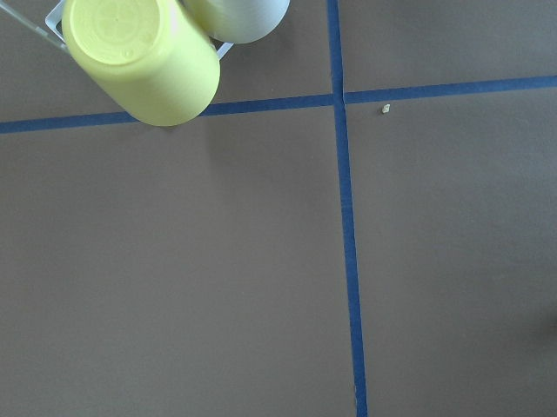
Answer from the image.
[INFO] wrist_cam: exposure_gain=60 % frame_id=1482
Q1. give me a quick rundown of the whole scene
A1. A mostly empty brownish-grey surface is divided by blue lines that cross near the top. At the top left there are a pale yellow-green cup-like object and a paler rounded one beside it, with white rack-like bars around them. A tiny light speck sits near where the lines cross.

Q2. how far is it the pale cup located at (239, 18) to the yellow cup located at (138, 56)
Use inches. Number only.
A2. 3.0

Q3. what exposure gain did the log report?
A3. 60 %

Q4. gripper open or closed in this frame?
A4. can't tell, no gripper clearly visible

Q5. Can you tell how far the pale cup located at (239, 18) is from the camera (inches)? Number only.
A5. 9.4

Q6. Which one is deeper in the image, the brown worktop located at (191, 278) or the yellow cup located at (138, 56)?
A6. brown worktop

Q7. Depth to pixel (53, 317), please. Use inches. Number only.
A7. 14.1

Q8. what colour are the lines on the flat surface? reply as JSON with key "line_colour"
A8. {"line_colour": "blue"}

